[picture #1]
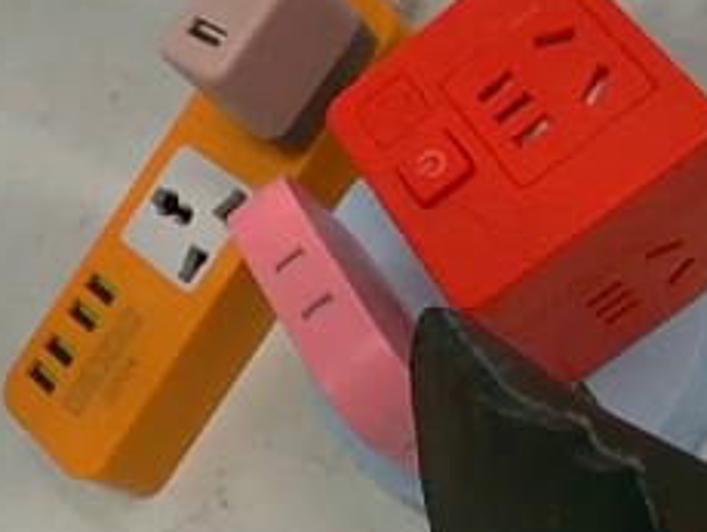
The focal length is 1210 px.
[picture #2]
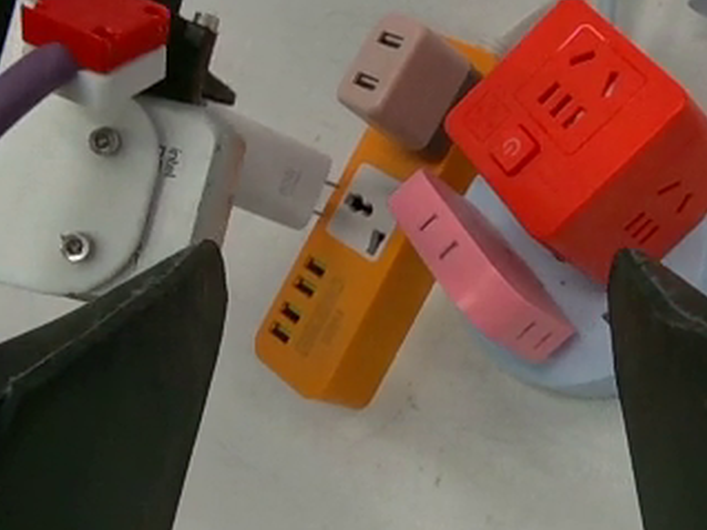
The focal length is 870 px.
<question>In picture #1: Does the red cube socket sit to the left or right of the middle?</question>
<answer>right</answer>
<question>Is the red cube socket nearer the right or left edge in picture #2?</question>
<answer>right</answer>
